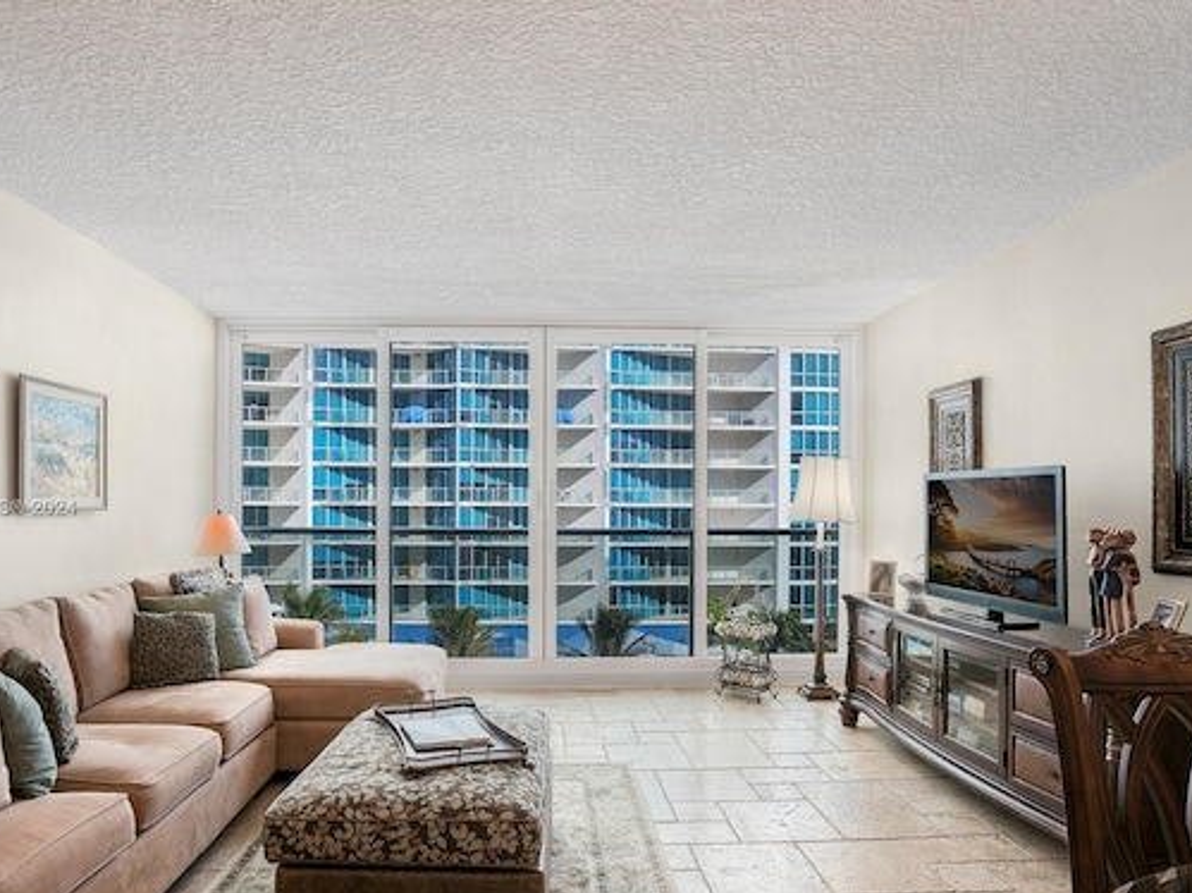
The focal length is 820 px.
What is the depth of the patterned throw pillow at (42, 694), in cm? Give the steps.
Opposite edges: (11, 648), (75, 752)
Physical size: about 39.8 cm
Size in pixels = sqrt((75 - 11)^2 + (752 - 648)^2) = 122 px
Distance = focal length * physical size / size in pixels = 820 * 39.8 / 122 = 267.5 cm
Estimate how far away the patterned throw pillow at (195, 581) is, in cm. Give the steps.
Opposite edges: (169, 584), (228, 575)
Physical size: about 31.3 cm
Size in pixels = sqrt((228 - 169)^2 + (584 - 575)^2) = 60 px
Distance = focal length * physical size / size in pixels = 820 * 31.3 / 60 = 427.8 cm
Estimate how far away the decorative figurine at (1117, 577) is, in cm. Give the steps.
Opposite edges: (1120, 529), (1120, 635)
Physical size: about 37.6 cm
Size in pixels = 635 - 529 = 106 px
Distance = focal length * physical size / size in pixels = 820 * 37.6 / 106 = 290.9 cm
